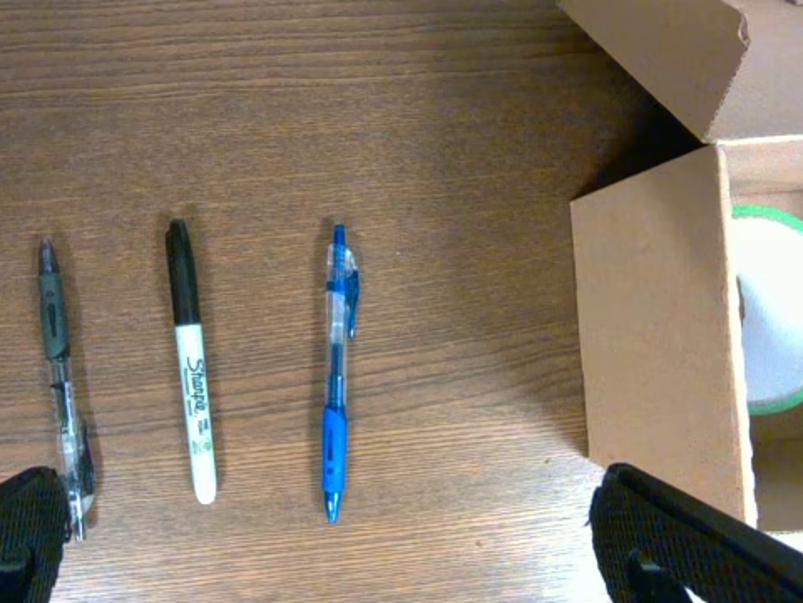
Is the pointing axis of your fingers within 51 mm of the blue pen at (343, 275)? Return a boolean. true
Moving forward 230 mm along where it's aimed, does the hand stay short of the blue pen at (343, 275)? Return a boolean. false
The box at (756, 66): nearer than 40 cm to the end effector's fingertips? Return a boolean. true
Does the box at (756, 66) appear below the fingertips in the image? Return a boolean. False.
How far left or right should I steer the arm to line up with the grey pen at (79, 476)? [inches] Just about 4.9 in to the left.
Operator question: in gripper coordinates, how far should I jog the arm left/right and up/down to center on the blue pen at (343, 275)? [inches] In gripper coordinates, pointing the fingers straight at the blue pen at (343, 275) calls for a shift of 0.1 in to the right and 1.3 in down.
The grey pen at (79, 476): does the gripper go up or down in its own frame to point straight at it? In gripper coordinates, pointing straight at the grey pen at (79, 476) requires the gripper to move down.
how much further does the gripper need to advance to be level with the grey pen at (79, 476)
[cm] About 12.5 cm.
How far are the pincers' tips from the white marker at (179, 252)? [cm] Approximately 19.0 cm.
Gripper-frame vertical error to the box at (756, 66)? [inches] In the gripper frame, the vertical correction needed to align with the box at (756, 66) is 2.5 in up.
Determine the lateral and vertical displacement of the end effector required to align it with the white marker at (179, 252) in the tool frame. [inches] Go 3.0 in to the left and 0.8 in down.
